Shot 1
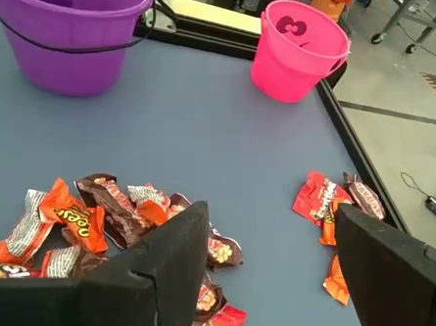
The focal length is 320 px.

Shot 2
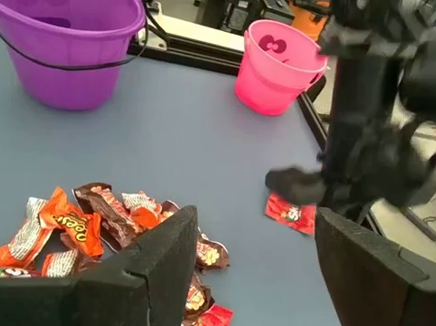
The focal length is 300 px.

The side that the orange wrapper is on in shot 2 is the left.
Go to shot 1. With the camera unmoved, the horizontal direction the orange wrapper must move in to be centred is right.
